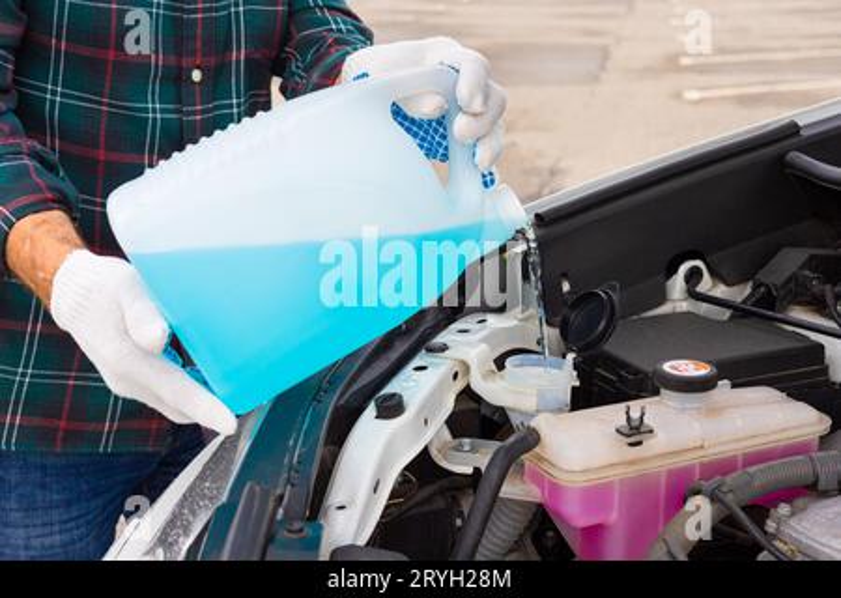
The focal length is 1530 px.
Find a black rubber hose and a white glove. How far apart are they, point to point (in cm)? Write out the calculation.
Black rubber hose: pixel (492, 490), depth ≈ 115.7 cm
White glove: pixel (129, 339), depth ≈ 110.6 cm
Difference in the image plane ≈ 29.0 cm
Depth difference = 115.7 − 110.6 = 5.1 cm
Straight-line distance = √(difference in the image plane² + depth difference²) = √(29.0² + 5.1²) = 29.4 cm
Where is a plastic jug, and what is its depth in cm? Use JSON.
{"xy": [307, 232], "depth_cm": 113.0}
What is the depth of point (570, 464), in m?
1.19
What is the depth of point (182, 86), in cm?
141.1
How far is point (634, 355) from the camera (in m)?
1.39
